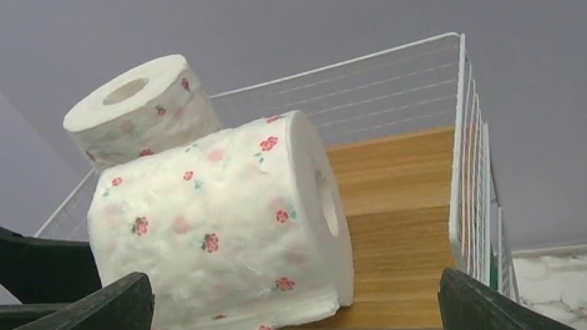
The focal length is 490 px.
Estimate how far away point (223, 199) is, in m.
0.232
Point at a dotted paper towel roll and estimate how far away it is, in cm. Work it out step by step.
Location: (153, 110)
Edges: (78, 145), (200, 87)
Apparent size = √((200 - 78)² + (145 - 87)²) = 135 px
True size ≈ 9.8 cm
Depth = focal length · true size / apparent size = 490 · 9.8 / 135 = 35.6 cm
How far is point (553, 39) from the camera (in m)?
0.554
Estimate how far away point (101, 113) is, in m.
0.347
